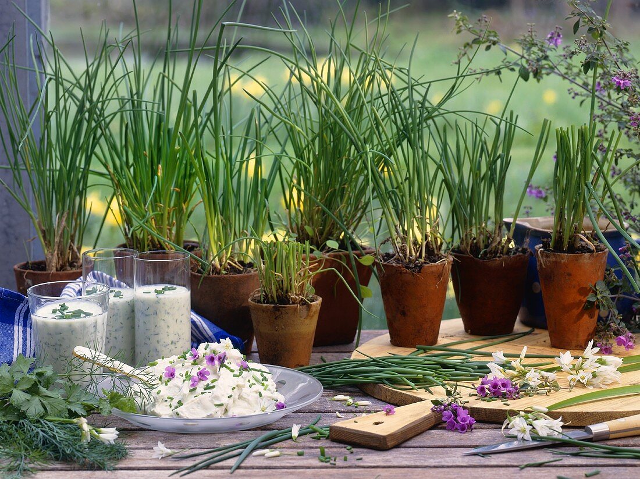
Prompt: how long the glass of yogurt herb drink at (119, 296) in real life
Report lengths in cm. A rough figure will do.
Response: 14 centimeters

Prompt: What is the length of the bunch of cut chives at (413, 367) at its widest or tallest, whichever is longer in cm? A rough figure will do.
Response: 28 centimeters

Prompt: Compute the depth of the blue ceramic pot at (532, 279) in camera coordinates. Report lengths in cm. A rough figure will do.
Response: 150 centimeters

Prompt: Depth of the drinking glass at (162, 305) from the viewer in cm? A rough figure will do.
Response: 131 centimeters

